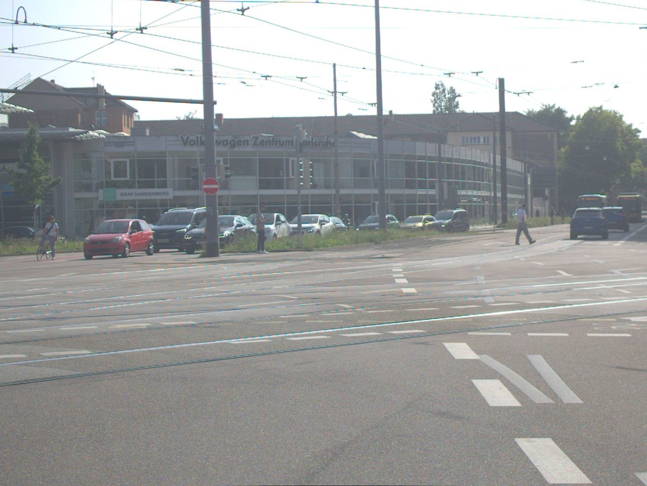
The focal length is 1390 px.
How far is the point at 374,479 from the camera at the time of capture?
26.8 feet

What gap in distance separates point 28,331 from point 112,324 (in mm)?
1168

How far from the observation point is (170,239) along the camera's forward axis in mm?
58515

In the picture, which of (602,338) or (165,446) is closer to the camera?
(165,446)

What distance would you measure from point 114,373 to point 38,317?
7.74 meters

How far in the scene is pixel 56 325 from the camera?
1881 cm

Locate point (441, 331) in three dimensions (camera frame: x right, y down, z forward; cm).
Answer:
(143, 105, 1676)

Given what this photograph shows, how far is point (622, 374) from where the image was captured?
12774 millimetres

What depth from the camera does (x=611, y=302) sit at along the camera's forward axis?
2117 centimetres

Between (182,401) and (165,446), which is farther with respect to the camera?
(182,401)

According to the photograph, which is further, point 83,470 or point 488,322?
point 488,322

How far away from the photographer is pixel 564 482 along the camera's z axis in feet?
26.6

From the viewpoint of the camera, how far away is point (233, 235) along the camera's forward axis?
5388cm

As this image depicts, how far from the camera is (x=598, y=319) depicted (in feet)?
59.2

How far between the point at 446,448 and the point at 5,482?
9.43 feet

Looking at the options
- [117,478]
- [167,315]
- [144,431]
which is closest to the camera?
[117,478]

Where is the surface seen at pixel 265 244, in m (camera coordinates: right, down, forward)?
(-2.20, 0.08, 52.30)

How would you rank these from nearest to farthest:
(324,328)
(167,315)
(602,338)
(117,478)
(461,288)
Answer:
(117,478) < (602,338) < (324,328) < (167,315) < (461,288)

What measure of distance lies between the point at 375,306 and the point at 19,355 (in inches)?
310

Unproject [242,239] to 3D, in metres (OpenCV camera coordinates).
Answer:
(-3.09, -0.13, 52.87)

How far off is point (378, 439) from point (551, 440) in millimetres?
1193

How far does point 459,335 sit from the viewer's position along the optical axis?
16.1 metres

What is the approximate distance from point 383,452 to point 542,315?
1024cm
